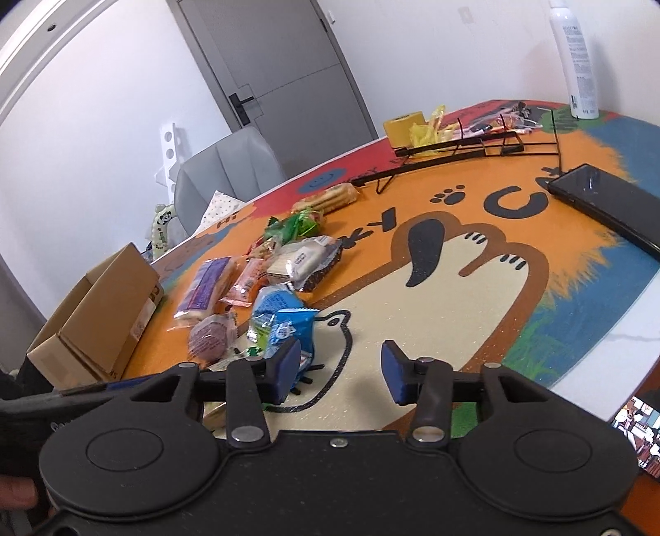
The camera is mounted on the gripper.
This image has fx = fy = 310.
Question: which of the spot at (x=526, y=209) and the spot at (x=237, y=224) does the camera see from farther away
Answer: spot at (x=237, y=224)

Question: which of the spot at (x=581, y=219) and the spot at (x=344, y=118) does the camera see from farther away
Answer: spot at (x=344, y=118)

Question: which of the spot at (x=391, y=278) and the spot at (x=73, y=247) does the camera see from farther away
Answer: spot at (x=73, y=247)

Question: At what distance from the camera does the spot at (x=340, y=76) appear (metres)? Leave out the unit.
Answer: 1.767

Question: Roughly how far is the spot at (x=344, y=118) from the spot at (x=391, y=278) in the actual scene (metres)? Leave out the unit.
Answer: 1.972

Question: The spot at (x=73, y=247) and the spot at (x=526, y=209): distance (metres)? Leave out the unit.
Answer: 2.785

